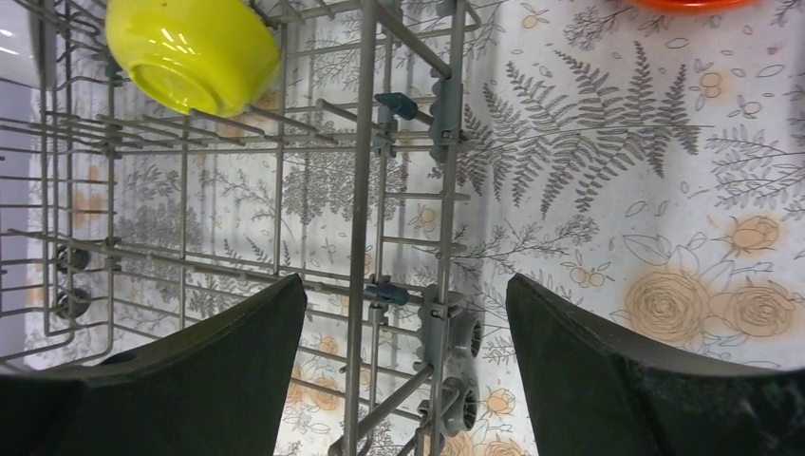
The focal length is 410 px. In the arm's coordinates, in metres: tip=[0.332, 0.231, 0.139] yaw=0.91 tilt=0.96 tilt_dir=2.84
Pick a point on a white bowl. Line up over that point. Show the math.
White bowl: at (26, 64)
Going straight down, the gripper lands at: (404, 283)
Offset right in the picture ≈ -0.386 m
Offset up in the picture ≈ 0.165 m
Picture right, in the arm's axes = (cos(yaw), sin(yaw)) = (cos(0.91), sin(0.91)) = (0.614, 0.790)
Picture up, in the arm's axes = (-sin(yaw), cos(yaw)) = (-0.790, 0.614)
Move = offset right × picture right + offset up × picture up = -0.386 × (0.614, 0.790) + 0.165 × (-0.790, 0.614) = (-0.367, -0.204) m
Goal = tip + move = (0.332, 0.231) + (-0.367, -0.204) = (-0.035, 0.027) m
Length of the move = √((-0.367)² + (-0.204)²) = 0.420 m
Lined up to begin with (within 0.02 m)? 0.420 ≥ 0.02, so no
